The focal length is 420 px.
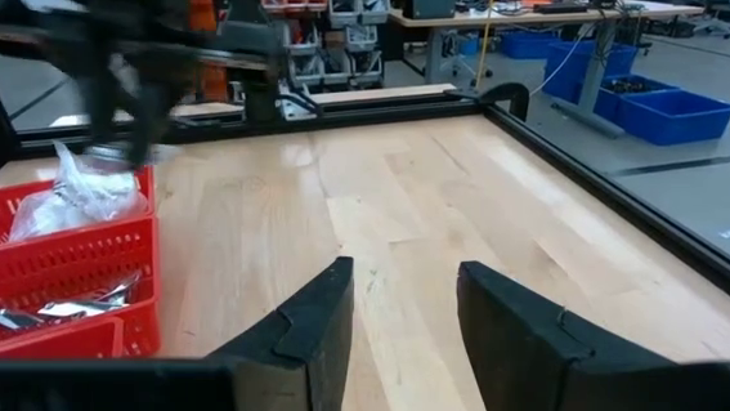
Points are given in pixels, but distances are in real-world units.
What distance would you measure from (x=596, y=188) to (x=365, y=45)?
187.9cm

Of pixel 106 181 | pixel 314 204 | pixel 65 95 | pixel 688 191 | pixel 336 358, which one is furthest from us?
pixel 65 95

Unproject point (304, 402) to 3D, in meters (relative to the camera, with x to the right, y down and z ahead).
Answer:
(-0.008, 0.027, 0.057)

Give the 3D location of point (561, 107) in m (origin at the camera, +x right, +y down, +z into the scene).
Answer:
(1.404, -0.698, 2.977)

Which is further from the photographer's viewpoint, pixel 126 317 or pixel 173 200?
pixel 173 200

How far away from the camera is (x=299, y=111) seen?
0.66 meters

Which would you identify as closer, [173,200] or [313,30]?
[173,200]

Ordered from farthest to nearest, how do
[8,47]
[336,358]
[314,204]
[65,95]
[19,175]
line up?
[65,95]
[19,175]
[314,204]
[8,47]
[336,358]

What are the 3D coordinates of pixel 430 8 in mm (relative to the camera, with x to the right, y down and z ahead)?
(321, -966, 2042)

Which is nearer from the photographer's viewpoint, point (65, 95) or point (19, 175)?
point (19, 175)

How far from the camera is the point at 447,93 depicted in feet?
2.45

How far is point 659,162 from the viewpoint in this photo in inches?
91.78

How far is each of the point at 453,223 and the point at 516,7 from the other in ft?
7.43

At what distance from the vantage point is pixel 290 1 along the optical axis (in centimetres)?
201.9

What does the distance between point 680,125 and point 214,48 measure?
9.818 ft

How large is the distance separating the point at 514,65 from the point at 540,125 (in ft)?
3.60

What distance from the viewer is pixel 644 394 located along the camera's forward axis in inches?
1.75

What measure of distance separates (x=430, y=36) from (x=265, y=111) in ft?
6.78

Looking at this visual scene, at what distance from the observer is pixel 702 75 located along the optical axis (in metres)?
3.72

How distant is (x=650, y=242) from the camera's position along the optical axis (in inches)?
16.03

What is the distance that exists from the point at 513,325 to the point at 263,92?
0.61m

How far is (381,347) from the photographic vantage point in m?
0.31

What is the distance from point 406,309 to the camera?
337mm
